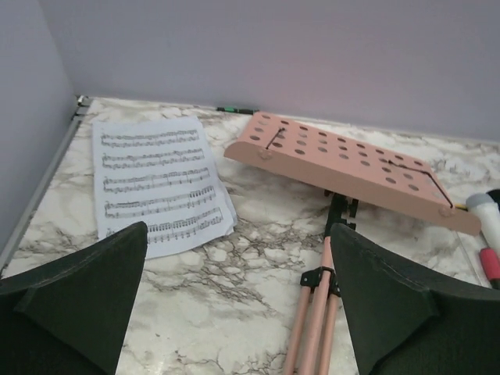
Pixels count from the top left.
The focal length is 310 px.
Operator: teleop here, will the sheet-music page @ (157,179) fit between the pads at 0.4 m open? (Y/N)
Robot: Y
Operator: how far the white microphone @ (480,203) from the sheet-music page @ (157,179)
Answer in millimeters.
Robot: roughly 601 mm
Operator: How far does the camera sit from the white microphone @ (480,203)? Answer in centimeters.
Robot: 57.2 cm.
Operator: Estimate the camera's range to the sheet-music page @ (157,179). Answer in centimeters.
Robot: 54.6 cm from the camera.
